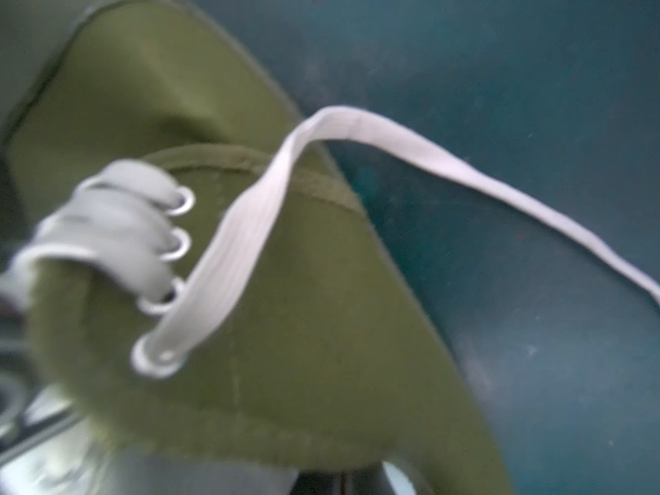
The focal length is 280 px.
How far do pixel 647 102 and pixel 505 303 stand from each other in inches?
3.50

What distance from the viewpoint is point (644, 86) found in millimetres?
104

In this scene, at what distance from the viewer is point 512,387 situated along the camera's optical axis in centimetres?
12.5

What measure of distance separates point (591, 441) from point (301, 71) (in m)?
0.200

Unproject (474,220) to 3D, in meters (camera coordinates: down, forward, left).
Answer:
(-0.011, 0.120, -0.063)

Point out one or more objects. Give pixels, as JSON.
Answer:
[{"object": "shoe", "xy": [274, 300]}]

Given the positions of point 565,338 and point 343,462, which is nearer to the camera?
point 343,462

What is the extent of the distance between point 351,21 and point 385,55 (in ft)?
0.066

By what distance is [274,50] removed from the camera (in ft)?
0.410

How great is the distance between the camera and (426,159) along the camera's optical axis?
11.8 centimetres

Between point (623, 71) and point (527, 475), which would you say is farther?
point (527, 475)

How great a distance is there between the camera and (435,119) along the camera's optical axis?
0.385 ft

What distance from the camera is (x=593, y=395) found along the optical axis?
12.0 cm

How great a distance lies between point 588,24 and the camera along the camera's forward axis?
0.105 metres

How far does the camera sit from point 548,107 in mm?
110

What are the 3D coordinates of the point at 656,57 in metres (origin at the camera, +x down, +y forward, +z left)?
(-0.067, 0.103, -0.124)

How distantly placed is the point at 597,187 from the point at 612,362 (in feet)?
0.228
